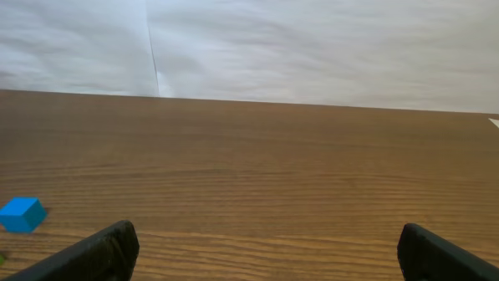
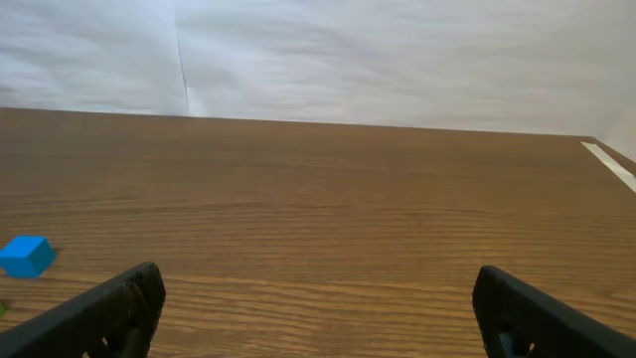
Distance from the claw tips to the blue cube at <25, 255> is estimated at 0.324 m.
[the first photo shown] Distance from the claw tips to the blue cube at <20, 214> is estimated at 0.324 m.
